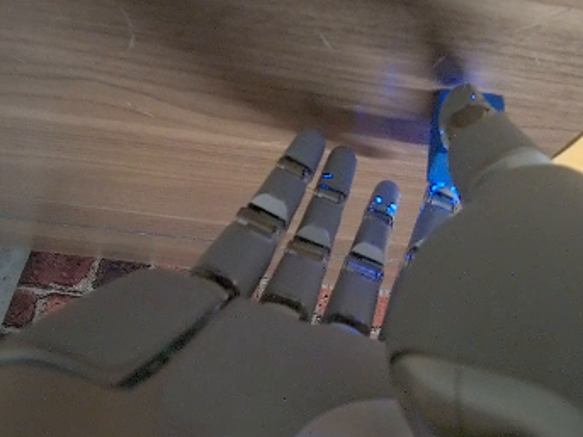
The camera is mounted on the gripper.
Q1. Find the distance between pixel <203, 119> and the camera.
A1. Approximately 199 millimetres.

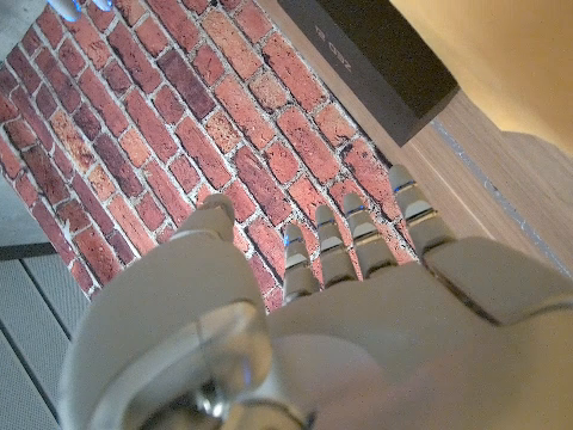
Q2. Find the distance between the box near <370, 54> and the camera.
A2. Approximately 197 millimetres.

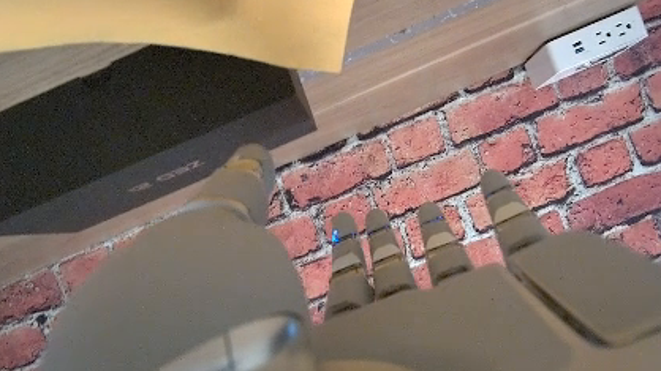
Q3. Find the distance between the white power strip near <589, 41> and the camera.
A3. Approximately 484 millimetres.

